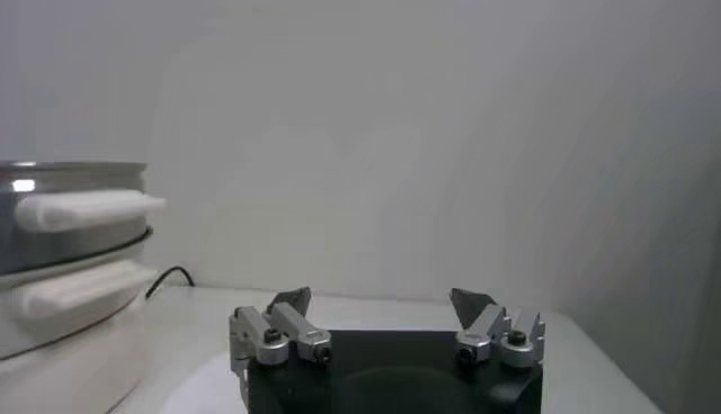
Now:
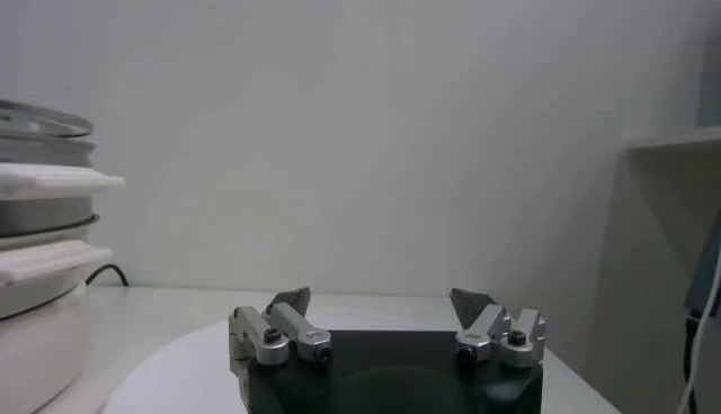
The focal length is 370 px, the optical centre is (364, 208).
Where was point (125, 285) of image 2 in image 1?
[191, 285]
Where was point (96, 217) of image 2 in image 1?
[150, 232]
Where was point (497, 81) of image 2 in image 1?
[571, 63]
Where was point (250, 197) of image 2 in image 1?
[302, 200]
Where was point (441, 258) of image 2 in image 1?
[504, 264]
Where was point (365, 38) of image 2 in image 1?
[417, 28]
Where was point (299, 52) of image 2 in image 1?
[347, 48]
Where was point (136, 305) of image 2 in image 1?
[198, 307]
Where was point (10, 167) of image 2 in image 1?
[55, 200]
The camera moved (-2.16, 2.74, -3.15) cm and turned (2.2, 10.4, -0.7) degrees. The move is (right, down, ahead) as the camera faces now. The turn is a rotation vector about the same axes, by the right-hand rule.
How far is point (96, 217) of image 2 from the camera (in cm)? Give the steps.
In image 1: (150, 232)
Lens distortion: small
Corrected for the turn = (150, 232) rotated by (-2.2, -10.4, 0.7) degrees = (47, 247)
Disparity in x = 47 − 96 = -49 px
Pixels from centre = 47 − 364 = -317 px
Depth = (focal length × move right − pixels from centre × move ahead) / disparity = (370 × (-2.16) − (-317) × (-3.15)) / (-49) = (-799.2 − 998.55) / (-49) = -1797.75 / (-49) = 36.7 cm
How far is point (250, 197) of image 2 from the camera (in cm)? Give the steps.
In image 1: (302, 200)
Lens distortion: small
Corrected for the turn = (302, 200) rotated by (-2.2, -10.4, 0.7) degrees = (230, 213)
Disparity in x = 230 − 250 = -20 px
Pixels from centre = 230 − 364 = -134 px
Depth = (focal length × move right − pixels from centre × move ahead) / disparity = (370 × (-2.16) − (-134) × (-3.15)) / (-20) = (-799.2 − 422.1) / (-20) = -1221.3 / (-20) = 61.1 cm
